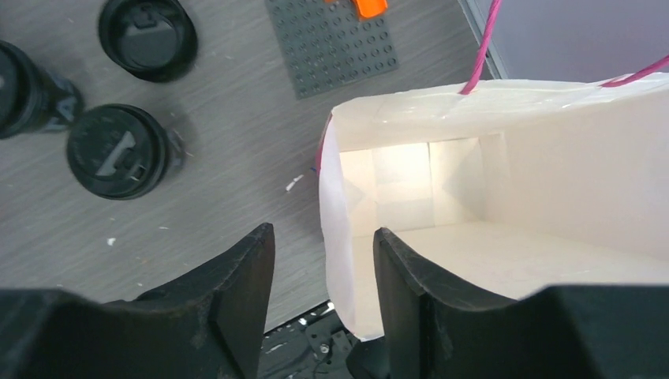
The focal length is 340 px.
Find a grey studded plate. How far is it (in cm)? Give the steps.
Pixel: (338, 49)
Edges: (281, 50), (383, 17)
Apparent span = √((383 − 281)² + (50 − 17)²) = 107 px
True span ≈ 12.7 cm
Depth = focal length × true span ÷ apparent span = 340 × 12.7 ÷ 107 = 40.4 cm
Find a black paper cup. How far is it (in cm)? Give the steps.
Pixel: (124, 151)
Edges: (87, 111), (152, 189)
Apparent span = √((152 − 87)² + (189 − 111)²) = 102 px
True span ≈ 8.8 cm
Depth = focal length × true span ÷ apparent span = 340 × 8.8 ÷ 102 = 29.3 cm
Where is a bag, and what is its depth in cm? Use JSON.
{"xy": [510, 174], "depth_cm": 37.9}
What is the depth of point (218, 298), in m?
0.075
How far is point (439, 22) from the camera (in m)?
0.418
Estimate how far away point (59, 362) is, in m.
0.035
